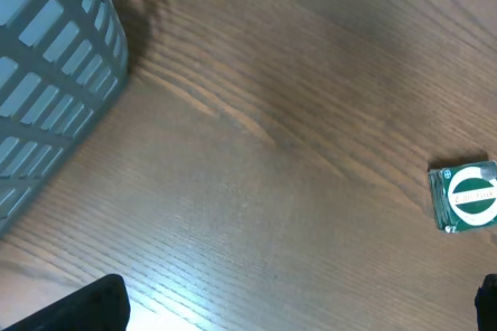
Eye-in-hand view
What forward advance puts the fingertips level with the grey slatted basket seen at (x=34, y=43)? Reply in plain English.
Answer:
About 4 inches along the axis.
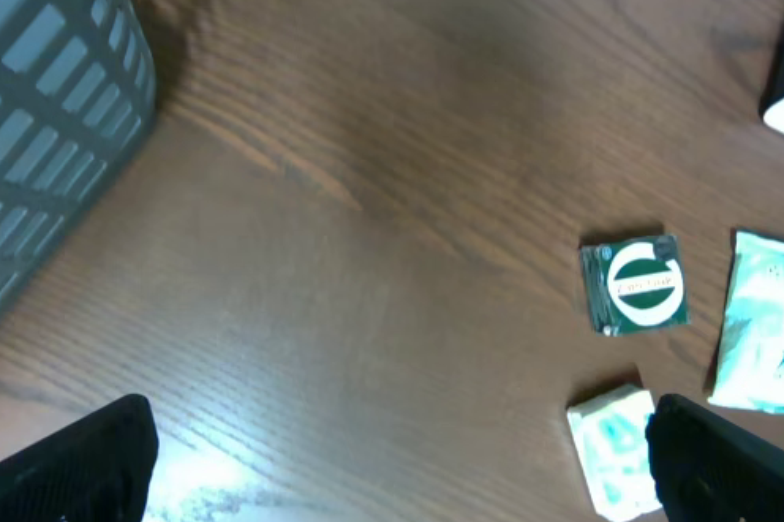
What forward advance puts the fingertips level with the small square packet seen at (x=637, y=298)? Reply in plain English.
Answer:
About 9 inches along the axis.
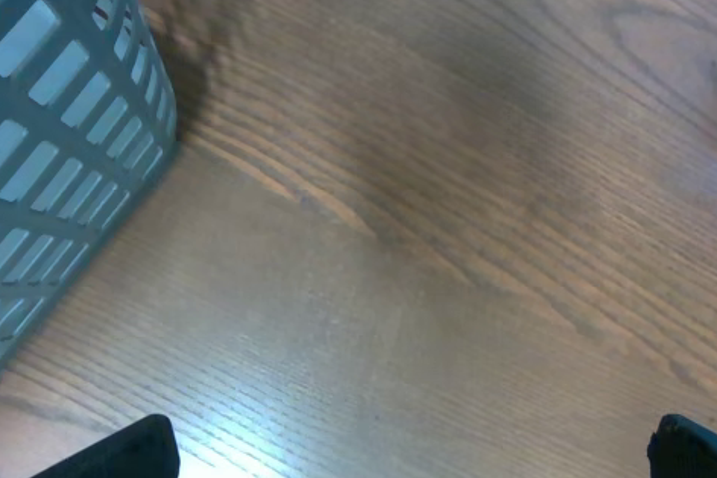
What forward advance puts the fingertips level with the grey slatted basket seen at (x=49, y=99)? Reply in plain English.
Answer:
About 4 inches along the axis.
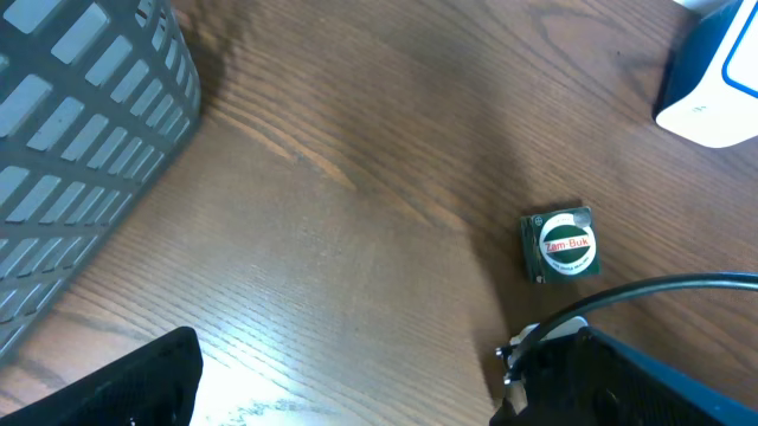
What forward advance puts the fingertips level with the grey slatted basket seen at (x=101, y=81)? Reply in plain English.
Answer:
About 4 inches along the axis.
